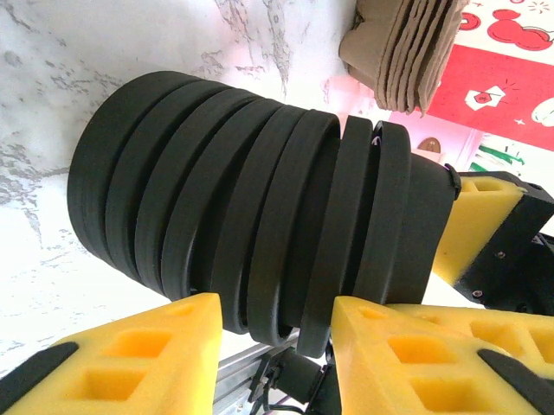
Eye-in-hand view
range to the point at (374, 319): 8 cm
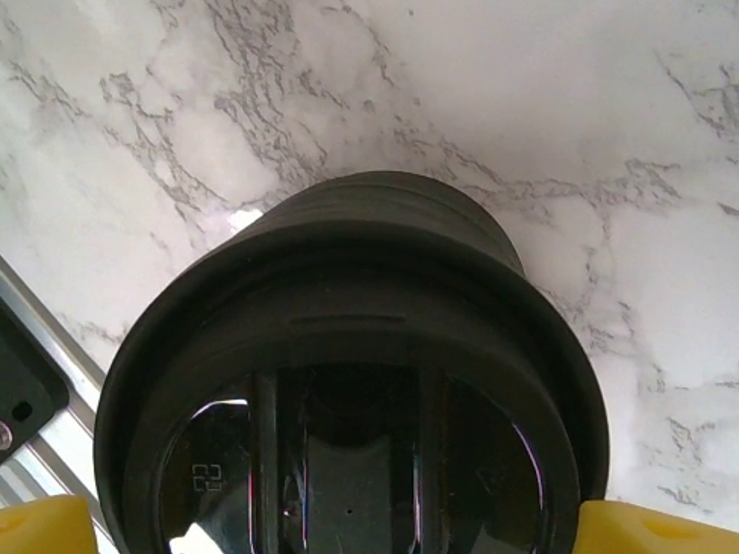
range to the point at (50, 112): 20 cm
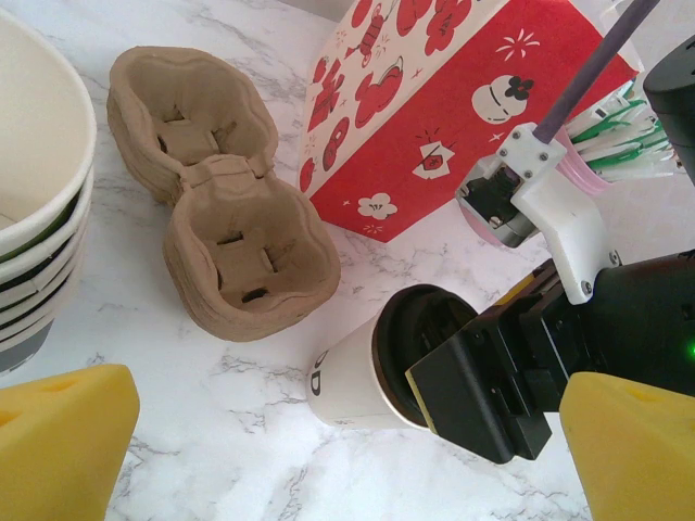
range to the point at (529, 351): 18 cm
